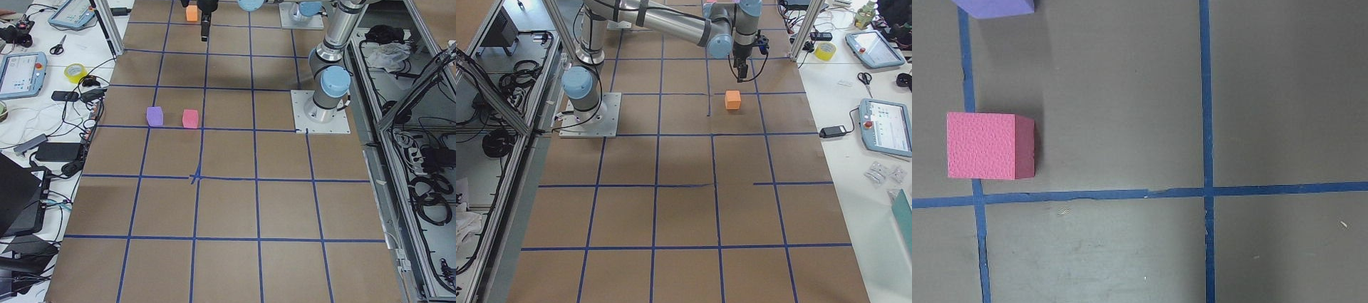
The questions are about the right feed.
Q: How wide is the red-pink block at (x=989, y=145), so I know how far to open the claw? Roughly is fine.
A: Around 8 cm.
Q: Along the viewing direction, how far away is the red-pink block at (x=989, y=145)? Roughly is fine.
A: Around 41 cm.
